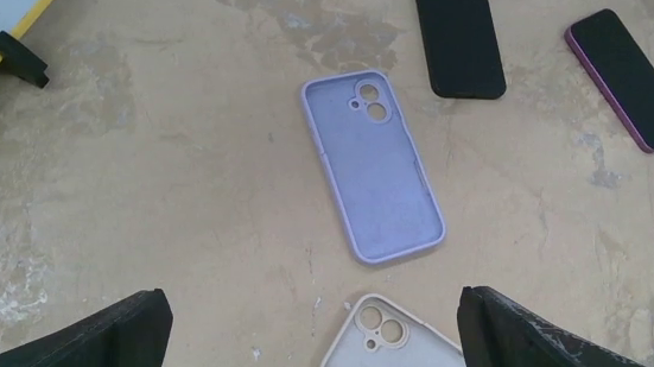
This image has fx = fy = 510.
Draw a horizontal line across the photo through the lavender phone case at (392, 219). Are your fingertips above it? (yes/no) no
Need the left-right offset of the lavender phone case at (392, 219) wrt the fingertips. 0.046 m right
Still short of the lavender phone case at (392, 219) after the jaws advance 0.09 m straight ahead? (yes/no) yes
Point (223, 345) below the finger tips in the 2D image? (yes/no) yes
